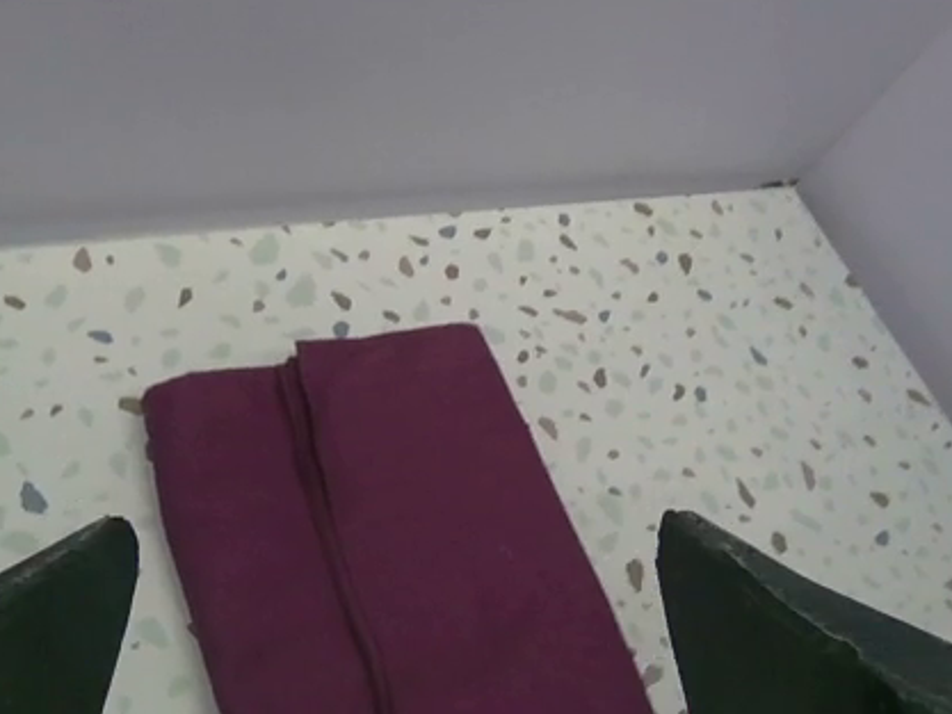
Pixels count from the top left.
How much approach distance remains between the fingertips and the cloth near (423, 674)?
Around 13.4 centimeters forward.
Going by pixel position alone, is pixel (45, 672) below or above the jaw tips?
Pixel (45, 672) appears below the jaw tips in the picture.
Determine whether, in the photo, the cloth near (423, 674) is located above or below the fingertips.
In the photo, the cloth near (423, 674) is below the fingertips.
